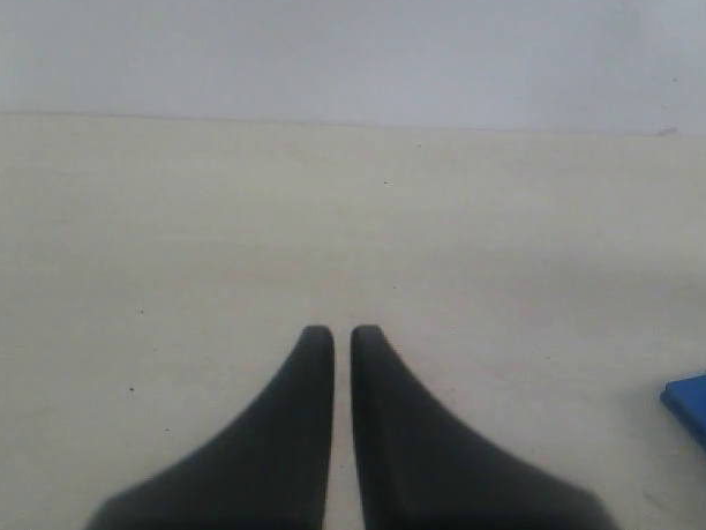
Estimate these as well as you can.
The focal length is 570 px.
Estimate how far from the lens pixel (25, 185) is. 50.5 centimeters
Now determine: pixel (107, 463) or pixel (524, 20), which is farther from the camera? pixel (524, 20)
how far is pixel (14, 172) from pixel (25, 185) in real life 3.1 centimeters
Please tell me the depth of pixel (675, 49) as seen from the camera. 60.0 centimeters
Quick one: pixel (571, 335) or pixel (14, 172), which is farther out from the camera? pixel (14, 172)
From the camera, how far is pixel (39, 183)? 51.0 centimeters
Report the point-to-point distance between pixel (571, 335) and pixel (39, 183). 46.2 centimeters
